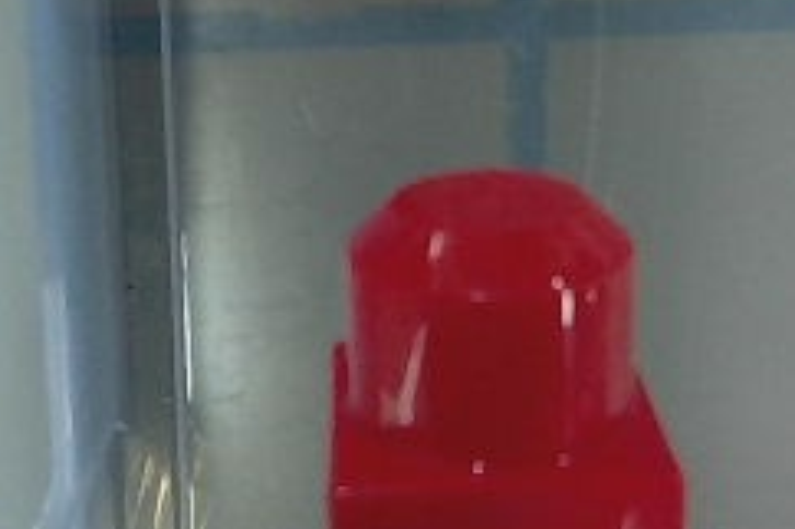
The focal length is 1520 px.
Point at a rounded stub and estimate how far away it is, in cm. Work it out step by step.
Location: (494, 317)
Endpoints: (489, 172), (489, 461)
Apparent span = 461 - 172 = 289 px
Physical span: about 2.7 cm
Distance from the camera = focal length * physical span / apparent span = 1520 * 2.7 / 289 = 14.2 cm
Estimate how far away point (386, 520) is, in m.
0.131
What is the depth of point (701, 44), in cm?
37.3
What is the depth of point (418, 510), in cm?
13.0
